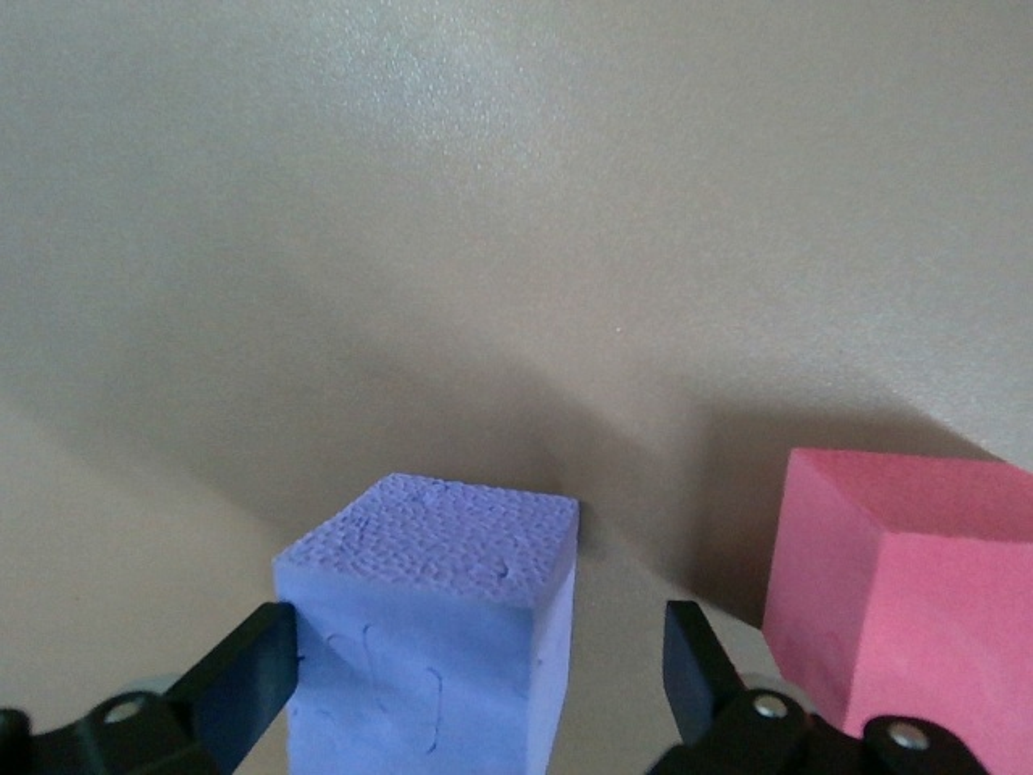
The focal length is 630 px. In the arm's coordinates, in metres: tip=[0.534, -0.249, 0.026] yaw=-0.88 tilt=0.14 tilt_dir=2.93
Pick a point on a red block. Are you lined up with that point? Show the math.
Red block: at (898, 614)
Going straight down, the gripper lands at: (482, 631)
Offset right in the image ≈ 0.089 m
Offset up in the image ≈ 0.023 m
Image right, in the arm's axes = (cos(yaw), sin(yaw)) = (cos(-0.88), sin(-0.88)) = (0.637, -0.771)
Image up, in the arm's axes = (-sin(yaw), cos(yaw)) = (0.771, 0.637)
Move = offset right × image right + offset up × image up = 0.089 × (0.637, -0.771) + 0.023 × (0.771, 0.637) = (0.074, -0.054) m
Target = tip + move = (0.534, -0.249) + (0.074, -0.054) = (0.608, -0.303) m
Length of the move = √(0.074² + (-0.054)²) = 0.092 m
Lined up (within 0.02 m)? 0.092 ≥ 0.02, so no
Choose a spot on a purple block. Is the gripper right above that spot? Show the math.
Purple block: at (431, 593)
Going straight down, the gripper lands at: (482, 631)
Offset right in the image ≈ -0.005 m
Offset up in the image ≈ 0.026 m
Image right, in the arm's axes = (cos(yaw), sin(yaw)) = (cos(-0.88), sin(-0.88)) = (0.637, -0.771)
Image up, in the arm's axes = (-sin(yaw), cos(yaw)) = (0.771, 0.637)
Move = offset right × image right + offset up × image up = -0.005 × (0.637, -0.771) + 0.026 × (0.771, 0.637) = (0.017, 0.020) m
Target = tip + move = (0.534, -0.249) + (0.017, 0.020) = (0.551, -0.229) m
Length of the move = √(0.017² + 0.020²) = 0.026 m
Lined up (within 0.02 m)? 0.026 ≥ 0.02, so no
